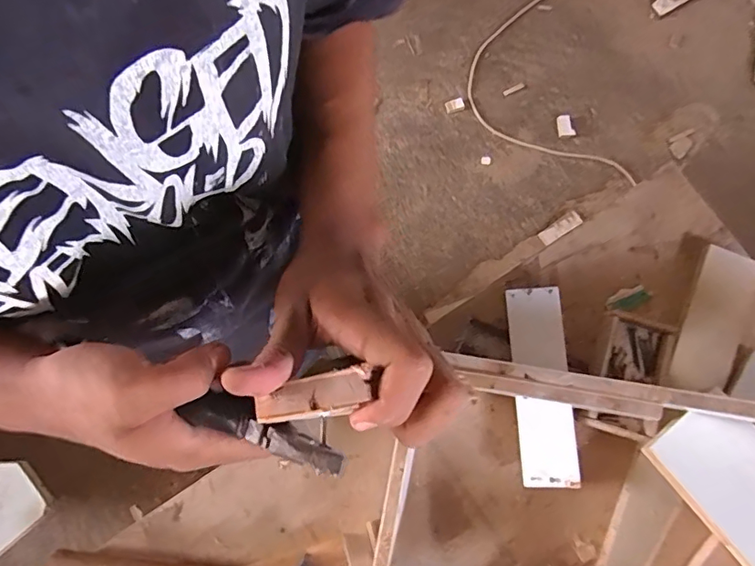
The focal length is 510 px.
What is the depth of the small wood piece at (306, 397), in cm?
24.9
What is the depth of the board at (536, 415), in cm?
63.3
